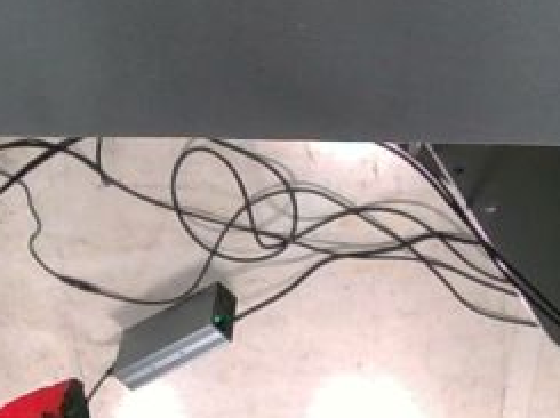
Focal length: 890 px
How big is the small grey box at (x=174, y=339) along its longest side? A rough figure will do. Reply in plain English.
I'd put the small grey box at (x=174, y=339) at 0.2 m.
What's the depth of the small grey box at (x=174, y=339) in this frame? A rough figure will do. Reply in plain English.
Estimated at 1.4 m.
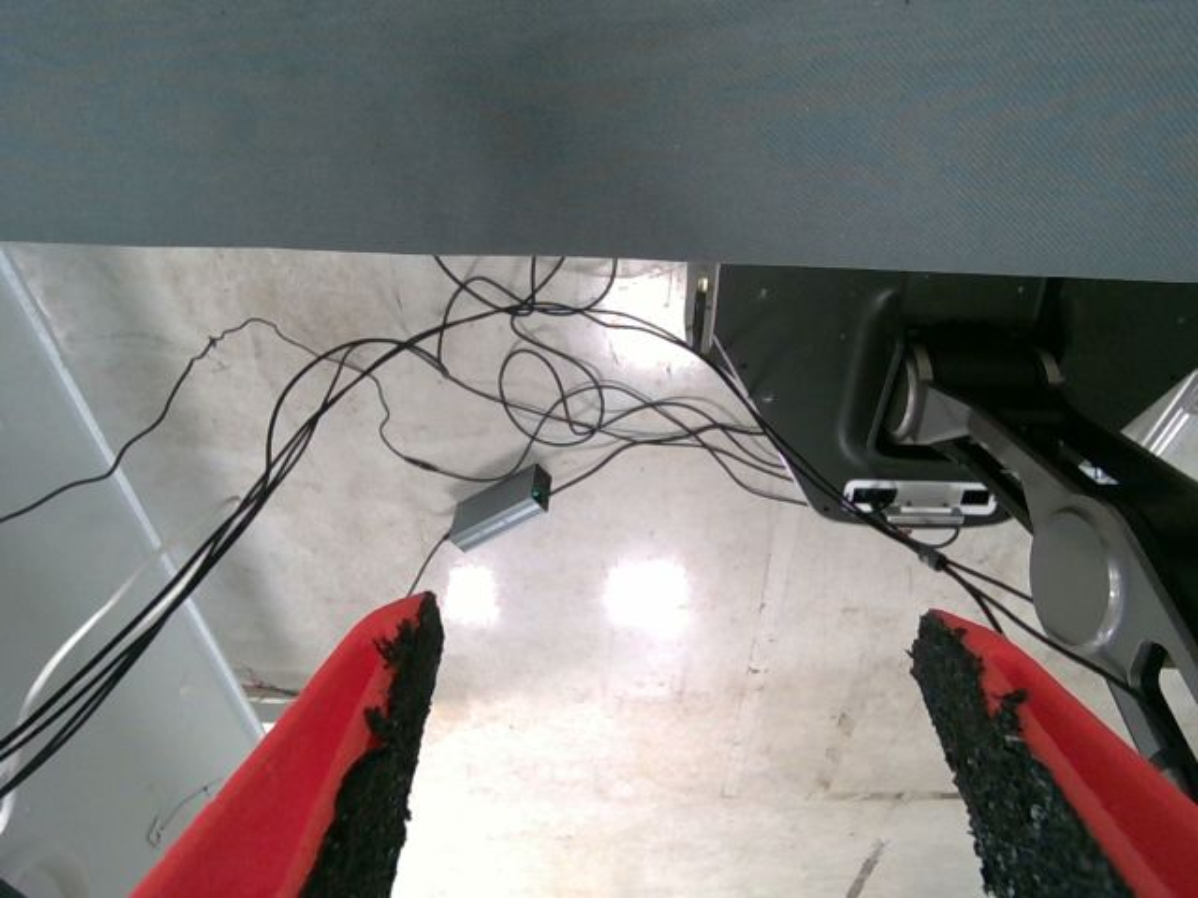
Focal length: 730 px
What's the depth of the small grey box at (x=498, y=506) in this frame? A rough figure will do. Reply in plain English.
Estimated at 1.4 m.
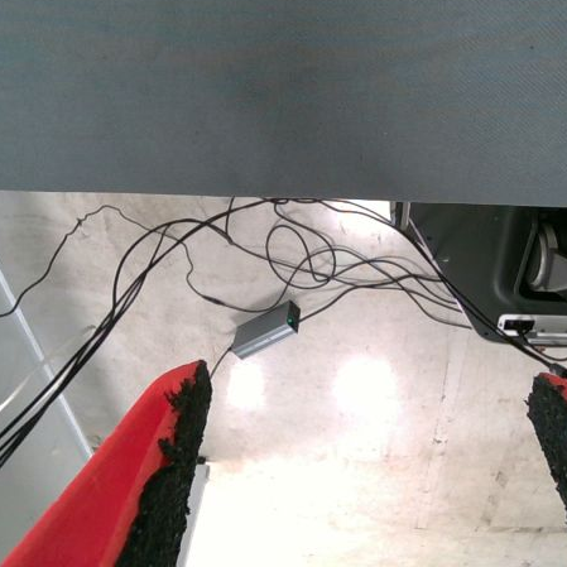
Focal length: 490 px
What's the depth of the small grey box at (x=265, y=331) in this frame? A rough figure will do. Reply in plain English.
Estimated at 1.4 m.
